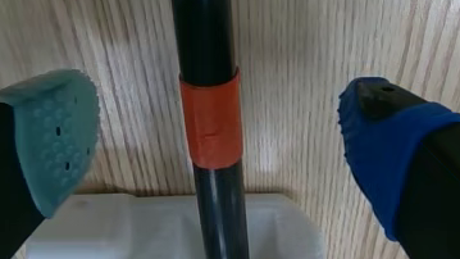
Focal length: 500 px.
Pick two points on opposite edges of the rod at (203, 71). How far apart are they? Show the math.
Actual size ≈ 1.1 cm
Endpoints: (181, 74), (236, 69)
Size in the image = √((236 − 181)² + (74 − 69)²) = 55 px
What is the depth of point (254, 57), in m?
0.13
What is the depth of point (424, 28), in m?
0.13
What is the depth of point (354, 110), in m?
0.11
